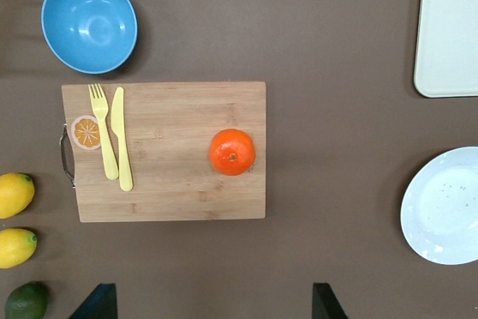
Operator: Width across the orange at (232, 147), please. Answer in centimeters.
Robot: 7.0 centimeters
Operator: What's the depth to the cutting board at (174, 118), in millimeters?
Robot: 545 millimeters
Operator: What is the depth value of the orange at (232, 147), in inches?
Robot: 19.8 inches
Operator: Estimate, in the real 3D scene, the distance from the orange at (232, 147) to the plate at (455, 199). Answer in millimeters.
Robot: 434 millimeters
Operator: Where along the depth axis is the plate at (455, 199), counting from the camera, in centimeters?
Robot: 61.0 centimeters
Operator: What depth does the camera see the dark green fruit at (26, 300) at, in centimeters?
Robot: 57.6 centimeters
